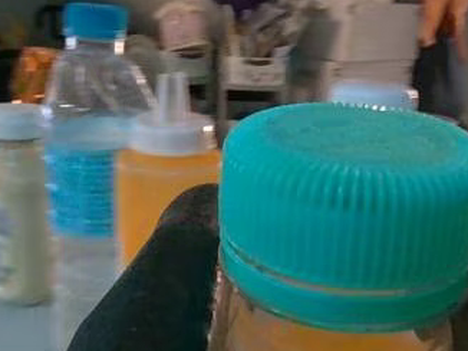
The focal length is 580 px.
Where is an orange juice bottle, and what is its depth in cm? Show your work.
Position in the image: (170, 157)
Edges: (119, 255), (196, 113)
Apparent size = sqrt((196 - 119)^2 + (255 - 113)^2) = 162 px
Actual size: about 7.4 cm
Depth = focal length * actual size / apparent size = 580 * 7.4 / 162 = 26.5 cm
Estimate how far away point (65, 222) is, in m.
0.321
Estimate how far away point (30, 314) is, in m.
0.409
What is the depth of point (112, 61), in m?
0.309
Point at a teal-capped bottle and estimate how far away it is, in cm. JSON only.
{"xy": [355, 207], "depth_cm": 5.7}
